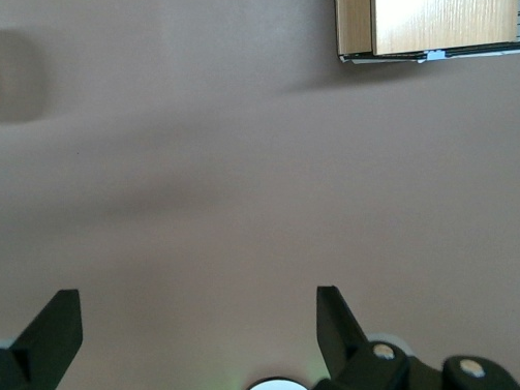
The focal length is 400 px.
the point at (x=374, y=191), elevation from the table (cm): 0.0
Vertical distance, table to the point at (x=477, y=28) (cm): 16.1
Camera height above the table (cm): 60.5
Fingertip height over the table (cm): 46.4
